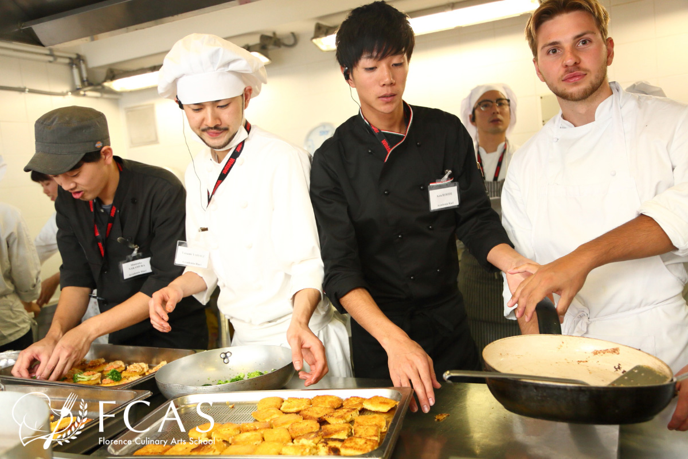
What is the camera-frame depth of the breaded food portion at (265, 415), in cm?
112.7
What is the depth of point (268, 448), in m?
0.96
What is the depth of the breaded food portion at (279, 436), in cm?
101.8
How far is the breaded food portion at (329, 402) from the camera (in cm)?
115.1
